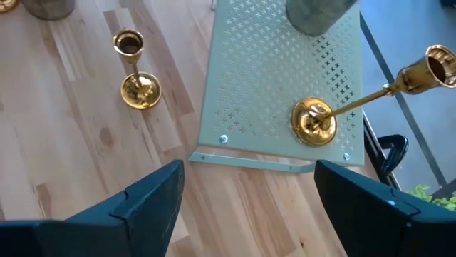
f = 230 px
Aim at the tall gold holder located at (428, 74) image vertical direction	Up.
gripper advance to level with the tall gold holder located at (428, 74)	6.2cm.
the tall gold holder located at (428, 74) left-right offset	12.2cm right.
